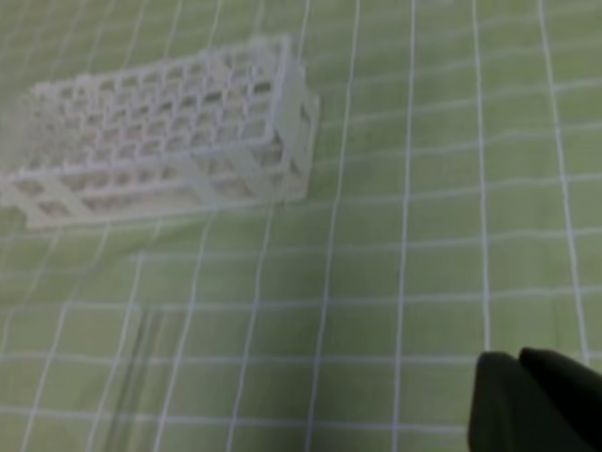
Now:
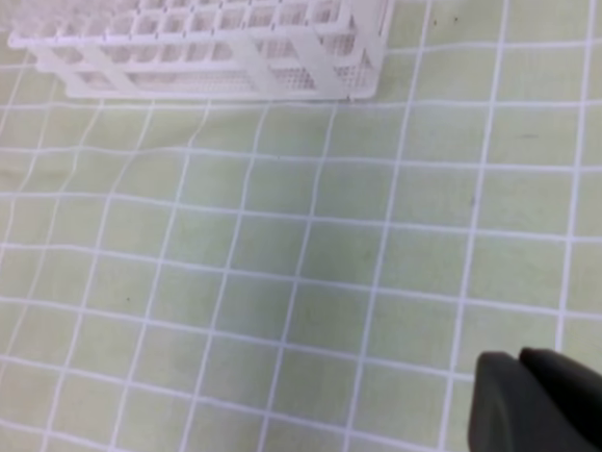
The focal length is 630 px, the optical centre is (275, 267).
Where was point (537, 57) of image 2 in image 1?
[438, 157]
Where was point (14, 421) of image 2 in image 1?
out of view
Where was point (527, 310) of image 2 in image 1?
[457, 361]
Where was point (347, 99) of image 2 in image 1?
[282, 203]
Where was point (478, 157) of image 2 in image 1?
[399, 238]
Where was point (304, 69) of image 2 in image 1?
[240, 179]
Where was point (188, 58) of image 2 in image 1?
[139, 181]
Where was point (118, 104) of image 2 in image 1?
[76, 228]
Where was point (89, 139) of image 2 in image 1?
[48, 259]
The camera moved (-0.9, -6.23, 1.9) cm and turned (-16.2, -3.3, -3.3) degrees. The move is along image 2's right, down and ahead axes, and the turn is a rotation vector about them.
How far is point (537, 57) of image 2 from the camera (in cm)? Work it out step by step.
Match in image 1: (438, 157)
Lens distortion: small
Without the rotation = (438, 157) rotated by (16.2, 3.3, 3.3) degrees = (508, -33)
Disparity in y = -33 - 57 = -90 px
Pixels from centre = -33 - 267 = -300 px
Depth = (focal length * move down - pixels from centre * move ahead) / disparity = (630 * (-6.23) - (-300) * 1.9) / (-90) = (-3924.9 - (-570)) / (-90) = -3354.9 / (-90) = 37.3 cm
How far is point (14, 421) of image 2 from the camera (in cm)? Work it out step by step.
Match in image 1: out of view, so can't triangulate
Estimated depth: about 41.1 cm
